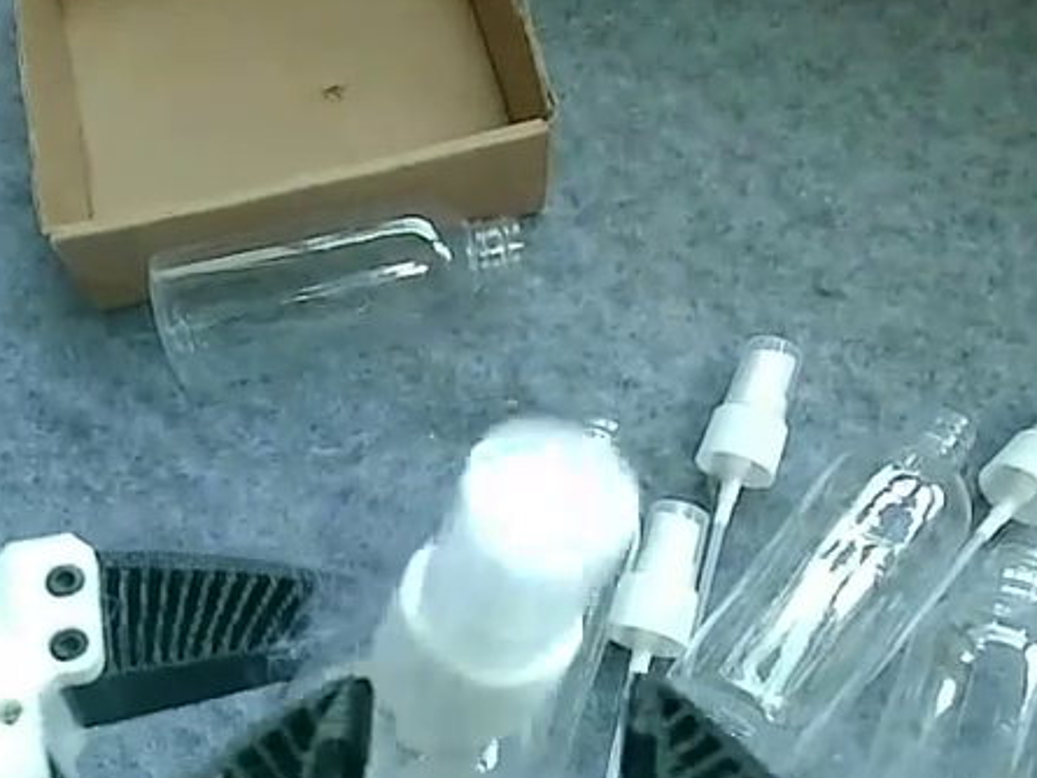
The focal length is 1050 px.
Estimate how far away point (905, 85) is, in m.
0.36
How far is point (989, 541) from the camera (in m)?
0.30
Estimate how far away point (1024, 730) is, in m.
0.28
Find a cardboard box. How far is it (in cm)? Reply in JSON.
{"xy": [217, 94], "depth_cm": 37.0}
